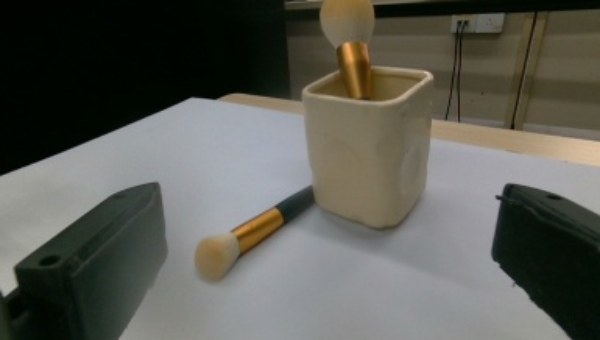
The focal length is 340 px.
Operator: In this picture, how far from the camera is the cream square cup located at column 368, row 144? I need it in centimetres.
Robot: Around 23.0 cm.
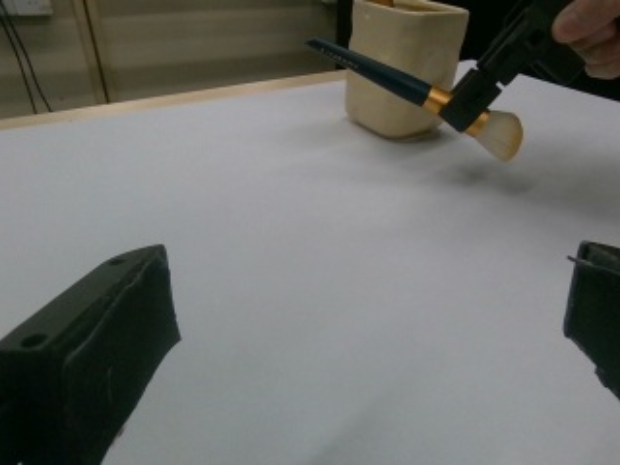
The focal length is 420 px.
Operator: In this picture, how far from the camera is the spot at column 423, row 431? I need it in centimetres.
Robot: Around 16.1 cm.
